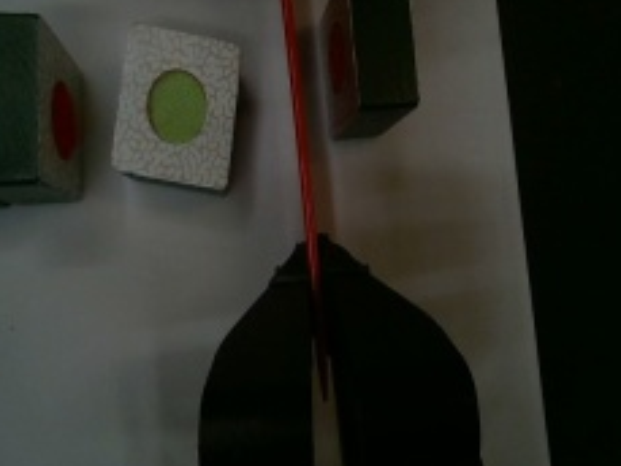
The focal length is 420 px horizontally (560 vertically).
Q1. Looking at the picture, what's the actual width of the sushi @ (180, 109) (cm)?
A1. Approximately 3.1 centimeters

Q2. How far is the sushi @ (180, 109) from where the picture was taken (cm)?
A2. Approximately 11.7 centimeters

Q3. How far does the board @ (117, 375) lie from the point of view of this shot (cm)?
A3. Approximately 13.4 centimeters

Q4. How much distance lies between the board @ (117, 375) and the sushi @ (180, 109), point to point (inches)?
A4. Approximately 2.7 inches

